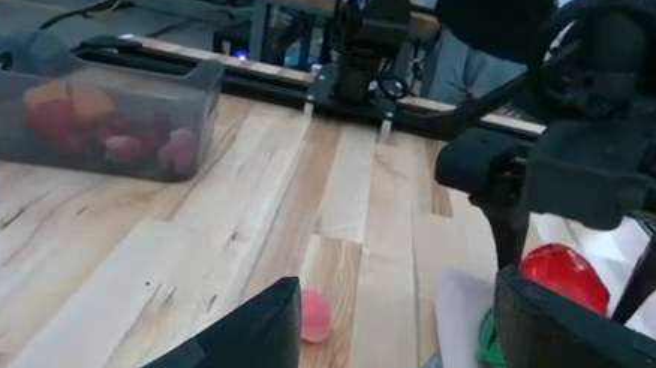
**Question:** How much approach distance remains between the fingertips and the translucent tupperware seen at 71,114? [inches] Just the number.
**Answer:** 11.8

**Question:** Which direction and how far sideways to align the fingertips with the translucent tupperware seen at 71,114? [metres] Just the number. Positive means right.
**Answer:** -0.241

